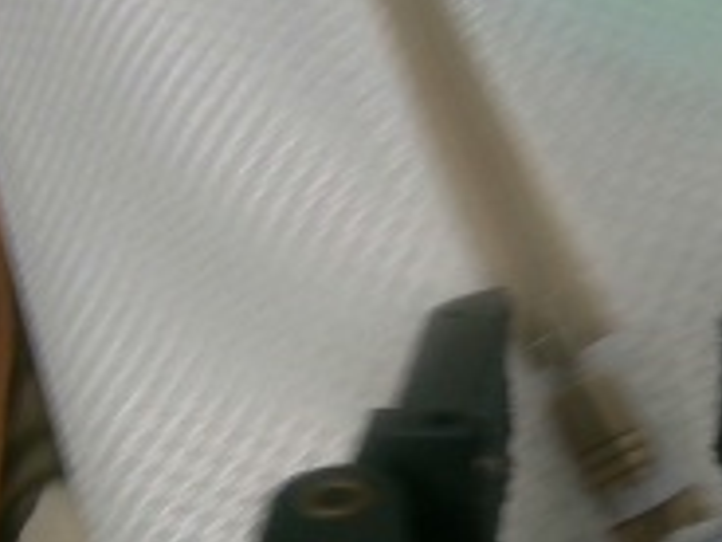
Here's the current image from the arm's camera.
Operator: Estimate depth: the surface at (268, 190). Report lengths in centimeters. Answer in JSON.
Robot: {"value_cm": 15.5}
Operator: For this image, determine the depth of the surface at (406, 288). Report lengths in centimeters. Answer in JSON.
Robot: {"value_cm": 13.4}
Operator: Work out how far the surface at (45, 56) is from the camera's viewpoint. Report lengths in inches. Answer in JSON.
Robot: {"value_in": 7.3}
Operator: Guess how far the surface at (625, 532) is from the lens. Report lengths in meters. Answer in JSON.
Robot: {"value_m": 0.111}
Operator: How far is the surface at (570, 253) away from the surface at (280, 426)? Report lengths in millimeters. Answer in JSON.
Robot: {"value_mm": 53}
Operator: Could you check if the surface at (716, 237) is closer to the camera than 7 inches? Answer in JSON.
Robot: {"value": true}
